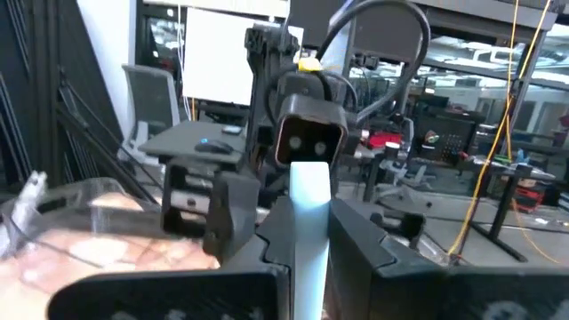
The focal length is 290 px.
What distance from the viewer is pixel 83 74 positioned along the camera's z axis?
2.501 m

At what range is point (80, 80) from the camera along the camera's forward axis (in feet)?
8.036

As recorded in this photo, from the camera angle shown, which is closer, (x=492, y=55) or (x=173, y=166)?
(x=173, y=166)

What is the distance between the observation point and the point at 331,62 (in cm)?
116.6

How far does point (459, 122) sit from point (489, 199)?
202.2 cm

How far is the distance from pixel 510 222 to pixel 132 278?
4.271m

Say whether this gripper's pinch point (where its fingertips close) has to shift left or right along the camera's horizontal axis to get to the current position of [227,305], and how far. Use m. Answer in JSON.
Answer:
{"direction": "left", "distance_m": 0.018}

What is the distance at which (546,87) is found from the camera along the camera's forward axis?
381.3 centimetres

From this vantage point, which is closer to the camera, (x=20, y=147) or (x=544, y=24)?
(x=20, y=147)

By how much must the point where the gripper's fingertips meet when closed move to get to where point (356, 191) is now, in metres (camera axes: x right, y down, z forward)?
(0.734, 0.347, 3.142)

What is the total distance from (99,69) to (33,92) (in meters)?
2.797

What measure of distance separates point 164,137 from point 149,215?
584 millimetres

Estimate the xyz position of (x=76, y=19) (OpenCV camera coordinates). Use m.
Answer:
(-1.884, -1.231, 2.501)

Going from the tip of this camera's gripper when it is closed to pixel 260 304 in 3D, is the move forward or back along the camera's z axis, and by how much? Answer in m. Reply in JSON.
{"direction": "back", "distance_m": 0.073}

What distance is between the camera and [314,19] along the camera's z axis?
292.0 centimetres

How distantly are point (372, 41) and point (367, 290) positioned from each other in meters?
3.536

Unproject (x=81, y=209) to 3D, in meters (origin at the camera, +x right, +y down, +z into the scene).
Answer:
(-0.375, 0.090, 0.512)

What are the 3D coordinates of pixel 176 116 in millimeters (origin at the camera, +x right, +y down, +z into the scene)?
(-761, -283, 1923)

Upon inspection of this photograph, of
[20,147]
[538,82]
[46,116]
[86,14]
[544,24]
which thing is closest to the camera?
[46,116]

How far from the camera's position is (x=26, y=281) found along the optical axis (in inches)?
15.61

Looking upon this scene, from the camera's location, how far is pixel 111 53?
110.85 inches

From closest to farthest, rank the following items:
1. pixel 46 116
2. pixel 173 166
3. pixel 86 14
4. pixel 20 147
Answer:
pixel 173 166, pixel 46 116, pixel 20 147, pixel 86 14

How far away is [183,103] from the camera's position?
110.77 inches

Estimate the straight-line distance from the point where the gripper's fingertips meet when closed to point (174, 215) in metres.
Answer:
0.131

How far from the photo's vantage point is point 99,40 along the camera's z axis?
271.6 centimetres

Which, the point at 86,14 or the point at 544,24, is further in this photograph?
the point at 544,24

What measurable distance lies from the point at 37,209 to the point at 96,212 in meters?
0.085
